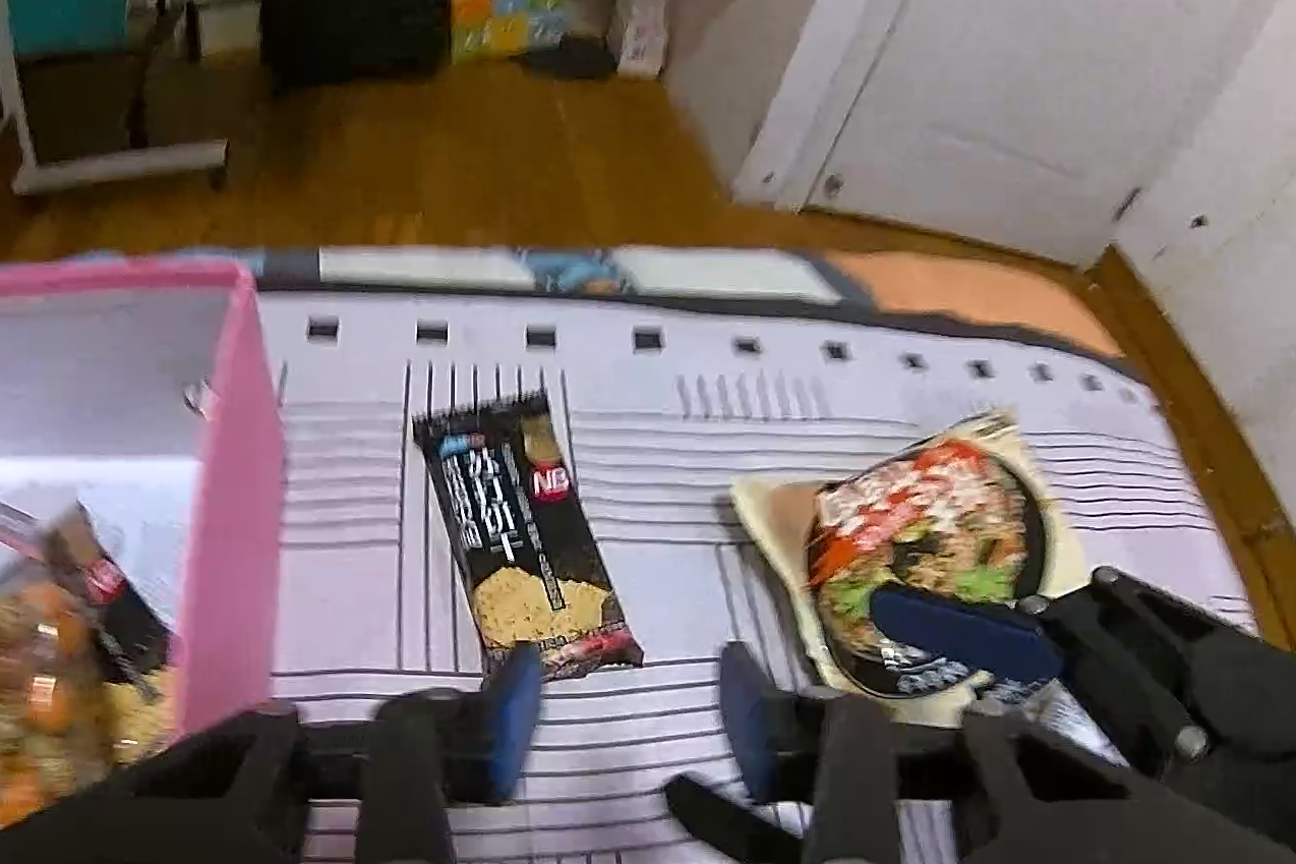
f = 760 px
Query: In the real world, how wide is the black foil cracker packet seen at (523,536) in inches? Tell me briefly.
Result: Looks like 2.1 inches.
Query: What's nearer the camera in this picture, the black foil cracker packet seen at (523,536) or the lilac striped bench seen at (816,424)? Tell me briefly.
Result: The black foil cracker packet, by the look of it.
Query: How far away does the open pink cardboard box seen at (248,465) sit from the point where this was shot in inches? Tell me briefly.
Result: Roughly 8.8 inches.
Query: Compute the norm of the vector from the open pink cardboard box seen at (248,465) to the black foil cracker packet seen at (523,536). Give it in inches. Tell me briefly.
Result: They're about 4.2 inches apart.
